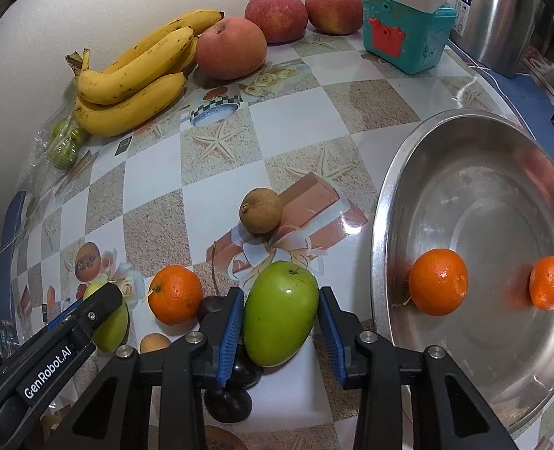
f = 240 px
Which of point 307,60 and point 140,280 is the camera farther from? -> point 307,60
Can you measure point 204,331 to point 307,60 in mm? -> About 252 mm apart.
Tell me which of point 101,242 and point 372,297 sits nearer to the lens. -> Point 372,297 is closer.
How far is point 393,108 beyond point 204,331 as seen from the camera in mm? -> Around 81 mm deeper.
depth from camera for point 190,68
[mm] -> 226 mm or so.
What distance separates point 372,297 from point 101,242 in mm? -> approx 228 mm
